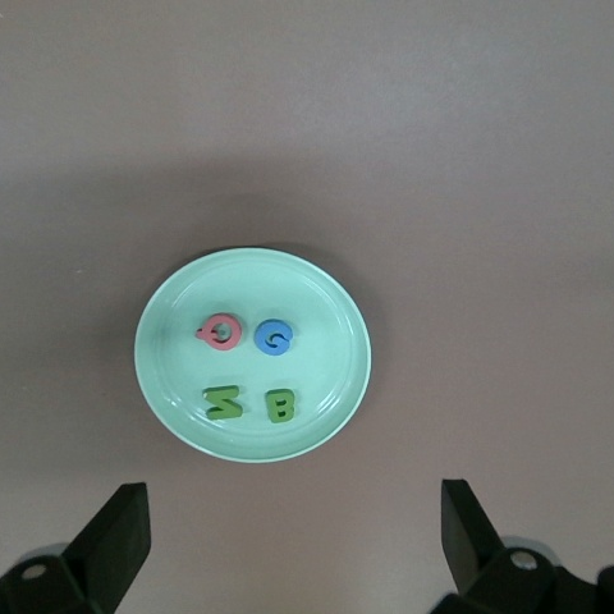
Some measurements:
For a 260 millimetres opening, is the green plate narrow enough? Format: JSON
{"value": true}

the depth at the green plate? Give it in mm. Format: JSON
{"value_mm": 452}

